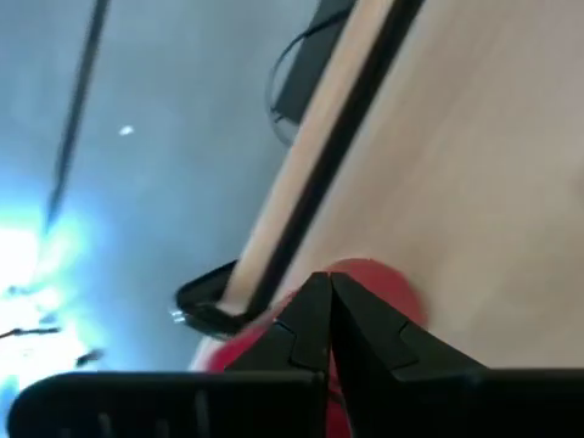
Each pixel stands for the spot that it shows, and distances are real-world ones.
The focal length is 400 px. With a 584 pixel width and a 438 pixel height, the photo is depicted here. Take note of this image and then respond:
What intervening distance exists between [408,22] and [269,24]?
1045mm

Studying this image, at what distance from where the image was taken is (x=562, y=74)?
0.516 feet

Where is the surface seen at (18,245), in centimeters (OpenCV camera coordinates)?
(-129.0, 12.4, 185.2)

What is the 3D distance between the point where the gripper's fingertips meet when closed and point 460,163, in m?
0.11

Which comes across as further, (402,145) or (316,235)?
(316,235)

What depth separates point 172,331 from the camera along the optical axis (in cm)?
148.8

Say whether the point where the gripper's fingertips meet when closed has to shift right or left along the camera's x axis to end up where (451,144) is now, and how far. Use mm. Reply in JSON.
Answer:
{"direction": "right", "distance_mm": 62}

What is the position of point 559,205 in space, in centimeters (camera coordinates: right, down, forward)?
(11.3, -0.6, 16.5)

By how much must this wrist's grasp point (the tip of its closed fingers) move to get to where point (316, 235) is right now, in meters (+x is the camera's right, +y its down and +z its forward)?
(0.003, -0.011, 0.107)

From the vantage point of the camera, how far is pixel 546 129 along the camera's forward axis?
0.16 m

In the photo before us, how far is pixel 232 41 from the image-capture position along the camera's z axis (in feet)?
3.90

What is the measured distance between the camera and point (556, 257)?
0.17 metres

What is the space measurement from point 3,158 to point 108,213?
0.72m

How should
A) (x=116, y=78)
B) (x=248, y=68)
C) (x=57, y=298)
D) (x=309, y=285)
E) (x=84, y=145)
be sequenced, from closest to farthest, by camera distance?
(x=309, y=285)
(x=248, y=68)
(x=116, y=78)
(x=84, y=145)
(x=57, y=298)

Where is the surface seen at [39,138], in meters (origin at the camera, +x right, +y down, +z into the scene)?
(-1.069, -0.342, 1.664)

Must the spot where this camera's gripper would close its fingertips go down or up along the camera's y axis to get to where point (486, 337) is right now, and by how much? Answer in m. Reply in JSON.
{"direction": "down", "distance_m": 0.037}

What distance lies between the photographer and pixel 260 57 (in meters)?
1.16

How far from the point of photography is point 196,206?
1.34 m

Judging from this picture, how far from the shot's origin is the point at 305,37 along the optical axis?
1.982ft

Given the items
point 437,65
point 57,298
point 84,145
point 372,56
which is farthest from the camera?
point 57,298

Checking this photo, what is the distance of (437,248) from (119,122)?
1.48m

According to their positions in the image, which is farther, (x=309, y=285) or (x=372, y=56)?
(x=372, y=56)

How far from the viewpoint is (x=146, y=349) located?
1.57 meters

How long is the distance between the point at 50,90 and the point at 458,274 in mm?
1838

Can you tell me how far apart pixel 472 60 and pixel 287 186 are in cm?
12.8

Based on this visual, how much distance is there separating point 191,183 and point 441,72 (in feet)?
4.04
